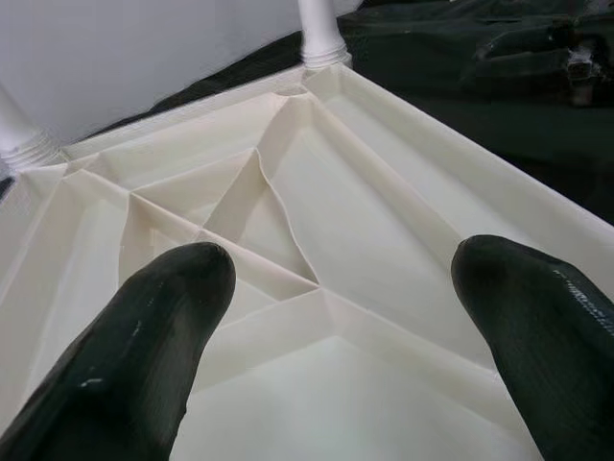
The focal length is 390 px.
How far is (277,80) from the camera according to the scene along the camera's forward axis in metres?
0.38

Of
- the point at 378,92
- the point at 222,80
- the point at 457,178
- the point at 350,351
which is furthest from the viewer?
the point at 222,80

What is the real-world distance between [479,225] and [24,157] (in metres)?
0.38

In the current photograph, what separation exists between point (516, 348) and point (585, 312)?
0.02 m

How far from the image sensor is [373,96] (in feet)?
1.01

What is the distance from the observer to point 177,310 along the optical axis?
0.07 meters

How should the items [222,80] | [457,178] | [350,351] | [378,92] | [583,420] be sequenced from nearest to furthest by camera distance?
[583,420], [350,351], [457,178], [378,92], [222,80]

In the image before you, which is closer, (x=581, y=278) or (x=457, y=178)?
(x=581, y=278)

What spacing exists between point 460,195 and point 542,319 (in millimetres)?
147

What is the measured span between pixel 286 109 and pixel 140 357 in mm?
282

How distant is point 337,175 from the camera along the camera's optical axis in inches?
10.07

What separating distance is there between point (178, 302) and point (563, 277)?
0.07 m

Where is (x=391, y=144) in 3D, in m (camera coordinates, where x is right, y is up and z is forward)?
(0.056, 0.058, 0.265)

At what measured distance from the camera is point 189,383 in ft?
0.25

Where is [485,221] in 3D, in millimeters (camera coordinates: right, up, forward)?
(86, 4, 190)

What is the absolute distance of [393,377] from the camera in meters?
0.14

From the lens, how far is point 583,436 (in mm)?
61

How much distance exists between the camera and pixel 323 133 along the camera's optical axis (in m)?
0.30

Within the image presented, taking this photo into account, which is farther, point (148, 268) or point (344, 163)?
point (344, 163)

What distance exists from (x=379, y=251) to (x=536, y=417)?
0.12 metres

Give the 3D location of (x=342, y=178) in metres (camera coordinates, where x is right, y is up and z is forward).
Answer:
(0.021, 0.033, 0.253)

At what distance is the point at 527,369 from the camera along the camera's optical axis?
0.244ft

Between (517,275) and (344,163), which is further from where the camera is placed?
(344,163)
